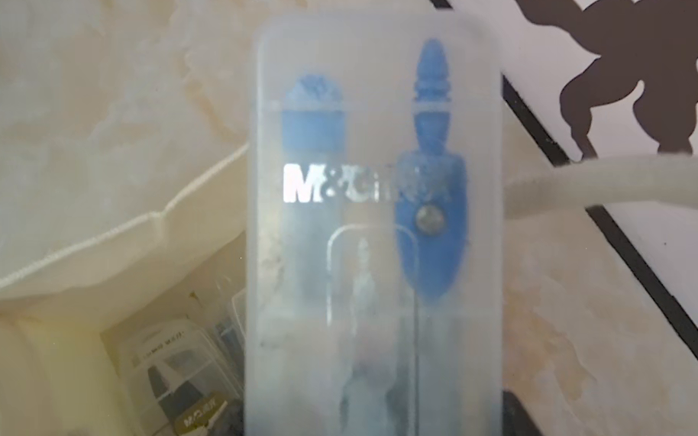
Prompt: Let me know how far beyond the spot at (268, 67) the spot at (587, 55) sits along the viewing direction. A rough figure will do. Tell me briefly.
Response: By about 298 millimetres.

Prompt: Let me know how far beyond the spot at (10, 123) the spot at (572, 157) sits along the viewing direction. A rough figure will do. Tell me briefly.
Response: By about 150 millimetres.

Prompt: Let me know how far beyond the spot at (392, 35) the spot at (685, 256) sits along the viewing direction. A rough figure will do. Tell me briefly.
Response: By about 323 millimetres.

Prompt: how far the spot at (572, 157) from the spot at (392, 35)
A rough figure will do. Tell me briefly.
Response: Roughly 400 millimetres.

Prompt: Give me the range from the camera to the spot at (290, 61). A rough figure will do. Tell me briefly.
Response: It's about 89 millimetres away.

